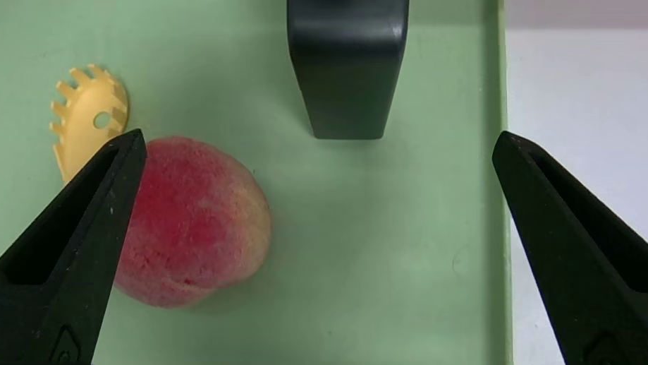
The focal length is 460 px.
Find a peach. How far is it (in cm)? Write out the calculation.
Pixel: (197, 238)
Edge pixels: (180, 306), (219, 150)
Size in the image = sqrt((219 - 180)^2 + (306 - 150)^2) = 161 px
Real size: about 6.1 cm
Distance from the camera = focal length * real size / size in the image = 460 * 6.1 / 161 = 17.4 cm
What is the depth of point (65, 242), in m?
0.092
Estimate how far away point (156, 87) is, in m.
0.257
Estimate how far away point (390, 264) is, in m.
0.217
